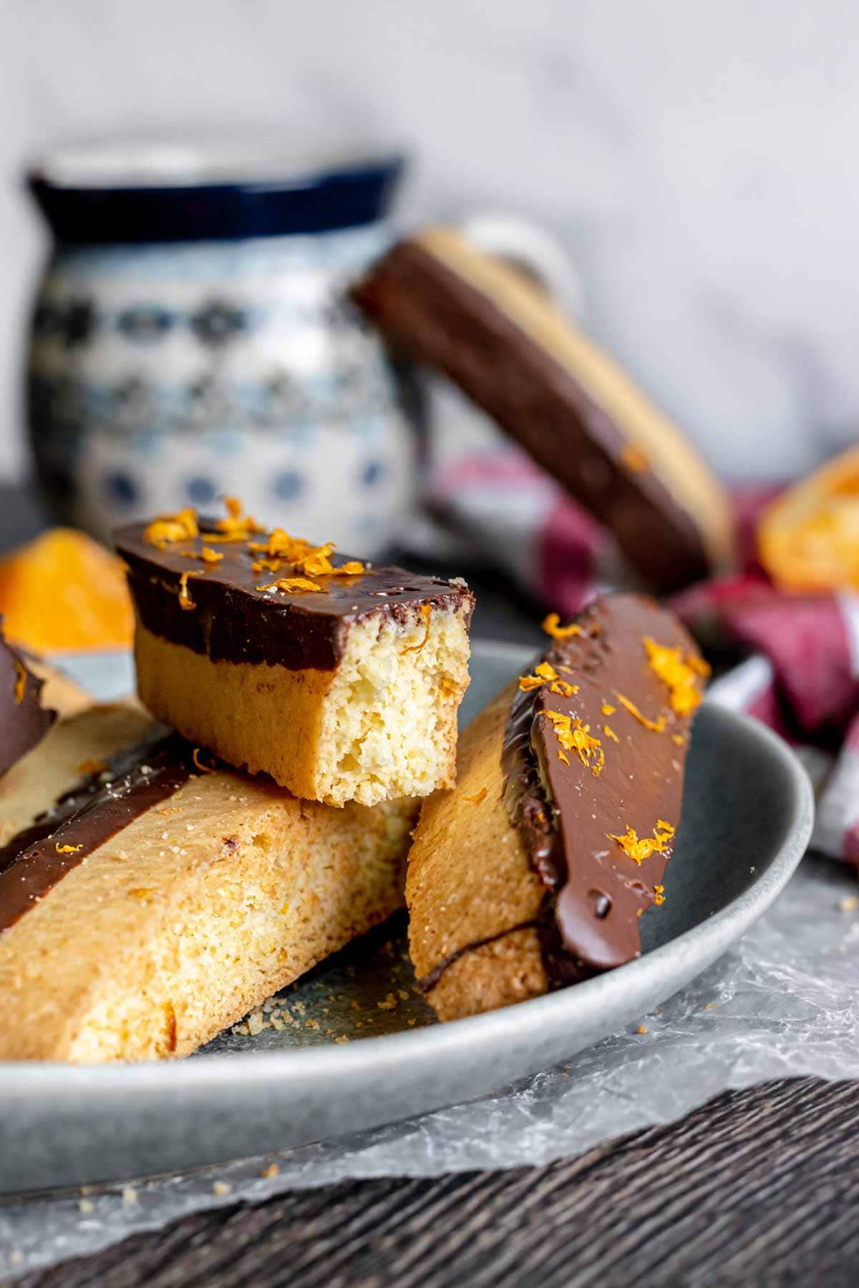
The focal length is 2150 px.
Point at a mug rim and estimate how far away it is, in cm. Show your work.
Position in the image: (209, 189)
Edges: (31, 194), (397, 184)
Size in the image = √((397 − 31)² + (194 − 184)²) = 366 px
True size ≈ 8.4 cm
Depth = focal length × true size / size in the image = 2150 × 8.4 / 366 = 49.3 cm
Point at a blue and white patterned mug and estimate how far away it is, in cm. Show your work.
Position in the image: (217, 343)
Edges: (70, 149), (375, 552)
Size in the image = √((375 − 70)² + (552 − 149)²) = 505 px
True size ≈ 11.8 cm
Depth = focal length × true size / size in the image = 2150 × 11.8 / 505 = 50.2 cm
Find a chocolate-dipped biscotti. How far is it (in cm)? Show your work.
Position in the image: (557, 816)
Edges: (456, 1017), (657, 607)
Size in the image = √((657 − 456)² + (1017 − 607)²) = 457 px
True size ≈ 6.9 cm
Depth = focal length × true size / size in the image = 2150 × 6.9 / 457 = 32.5 cm
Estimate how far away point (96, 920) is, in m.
0.32
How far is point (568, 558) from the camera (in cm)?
53.4
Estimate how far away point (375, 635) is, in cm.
32.9
